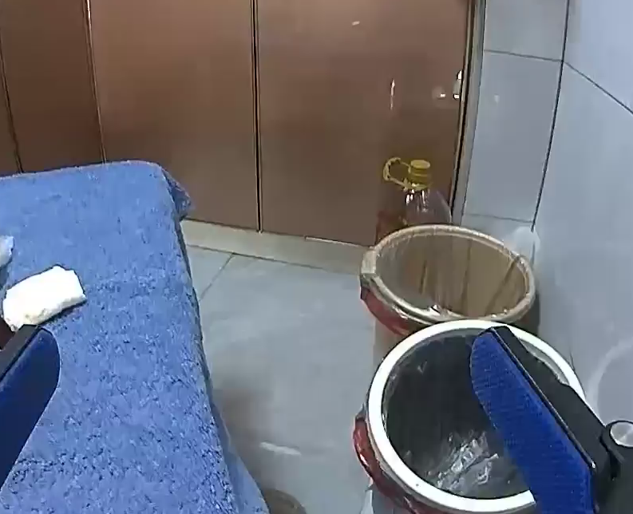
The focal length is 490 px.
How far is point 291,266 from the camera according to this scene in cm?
125.1

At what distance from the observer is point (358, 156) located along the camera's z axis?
105.5cm

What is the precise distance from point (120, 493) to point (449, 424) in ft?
1.669

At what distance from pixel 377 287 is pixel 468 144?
364mm

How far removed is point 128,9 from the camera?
0.980m

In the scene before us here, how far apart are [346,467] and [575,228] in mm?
510

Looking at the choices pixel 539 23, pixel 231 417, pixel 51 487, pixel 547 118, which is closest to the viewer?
pixel 51 487

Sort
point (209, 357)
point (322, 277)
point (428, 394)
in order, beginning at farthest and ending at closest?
point (322, 277) > point (209, 357) > point (428, 394)

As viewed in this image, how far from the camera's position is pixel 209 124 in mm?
1097

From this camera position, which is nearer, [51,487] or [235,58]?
[51,487]

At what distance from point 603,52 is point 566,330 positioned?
366mm

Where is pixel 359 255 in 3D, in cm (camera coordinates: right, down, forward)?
(10.4, -0.2, 119.3)

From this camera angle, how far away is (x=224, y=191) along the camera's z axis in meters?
1.185

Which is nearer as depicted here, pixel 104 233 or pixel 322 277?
pixel 104 233

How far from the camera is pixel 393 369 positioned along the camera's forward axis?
0.532 metres

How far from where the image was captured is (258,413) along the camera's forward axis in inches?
33.75

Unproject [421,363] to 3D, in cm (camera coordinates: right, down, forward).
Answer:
(12.5, 12.8, 57.0)

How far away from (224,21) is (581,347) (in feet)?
2.995

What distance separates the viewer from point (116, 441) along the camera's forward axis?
0.857ft

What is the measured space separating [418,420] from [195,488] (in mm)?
427

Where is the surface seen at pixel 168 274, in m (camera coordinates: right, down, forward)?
(-0.127, 0.017, 0.411)

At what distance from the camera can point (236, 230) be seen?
1241mm

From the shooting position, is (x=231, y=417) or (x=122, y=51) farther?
(x=122, y=51)
